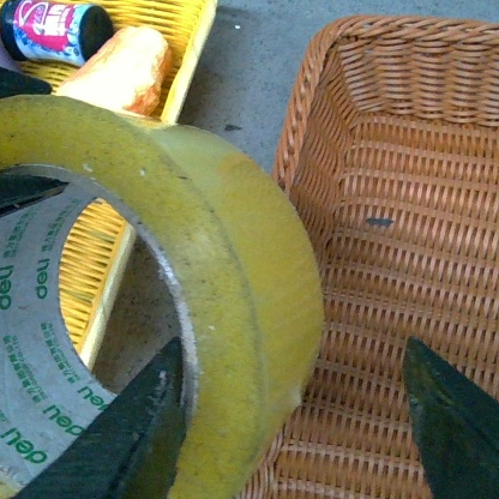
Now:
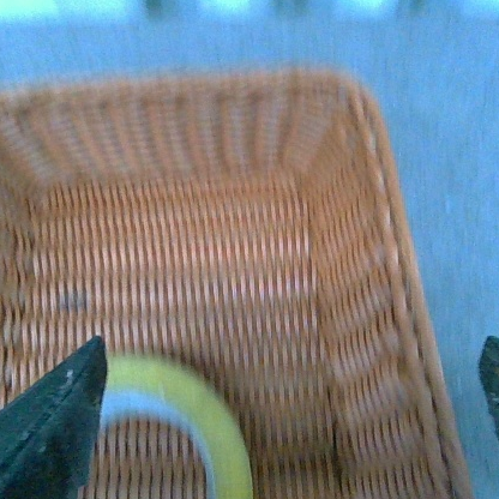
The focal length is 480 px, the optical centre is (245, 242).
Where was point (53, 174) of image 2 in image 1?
[369, 100]
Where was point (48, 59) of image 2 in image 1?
out of view
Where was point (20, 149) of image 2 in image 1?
[353, 73]
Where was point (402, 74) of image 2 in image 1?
out of view
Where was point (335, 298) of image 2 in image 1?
out of view
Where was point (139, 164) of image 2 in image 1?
[453, 106]
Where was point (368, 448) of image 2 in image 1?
out of view
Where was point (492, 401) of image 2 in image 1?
on the gripper
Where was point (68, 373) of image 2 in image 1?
on the gripper
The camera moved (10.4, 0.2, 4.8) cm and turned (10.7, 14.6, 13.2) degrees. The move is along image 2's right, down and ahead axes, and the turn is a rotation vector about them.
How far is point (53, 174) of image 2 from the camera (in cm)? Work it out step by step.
Match in image 1: (369, 100)
Lens distortion: small
Corrected for the turn = (369, 100) rotated by (-10.7, -14.6, -13.2) degrees = (219, 186)
Parallax in x = 219 − 53 = 166 px
Pixels from centre = 219 − 245 = -26 px
Depth = (focal length × move right − pixels from centre × move ahead) ÷ parallax = (480 × 10.4 − (-26) × 4.8) ÷ 166 = (4992 − (-124.8)) ÷ 166 = 5116.8 ÷ 166 = 30.8 cm
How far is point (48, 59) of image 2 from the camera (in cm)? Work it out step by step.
Match in image 1: out of view, so can't triangulate
Estimated depth ≈ 38.8 cm
